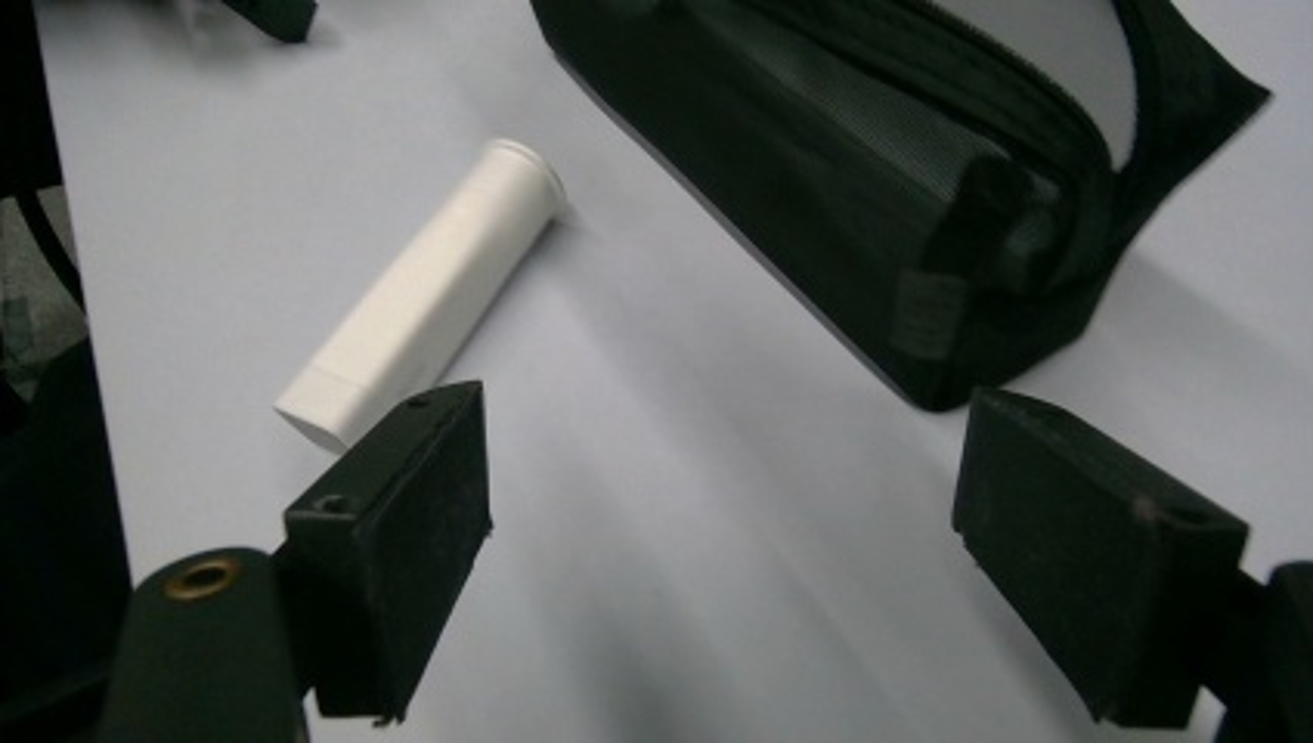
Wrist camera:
Question: Sweeping a ruler's edge top-to-bottom across the picture, which object does it meet first, the white plastic tube or the pouch?
Answer: the pouch

Question: Moving from the white plastic tube to the pouch, does the horizontal pixel coordinate increase?
Answer: yes

Question: Does a leftward nudge carry the pouch toward the centre or away from the centre of the image?
Answer: toward the centre

Question: If this photo were mirrored side-to-side, on which side of centre would the white plastic tube be: right or left?
Answer: right

